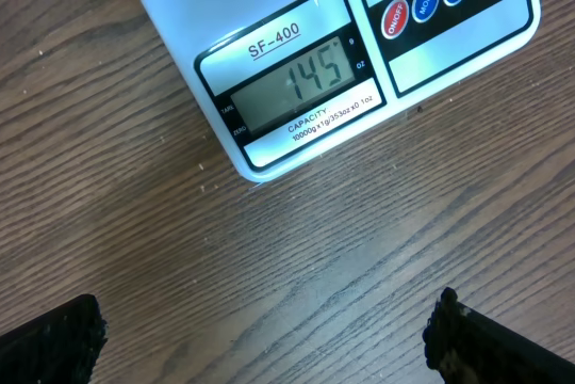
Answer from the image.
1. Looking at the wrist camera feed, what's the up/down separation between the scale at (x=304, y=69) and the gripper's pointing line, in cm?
up by 5.4
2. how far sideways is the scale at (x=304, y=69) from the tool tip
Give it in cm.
right by 1.4
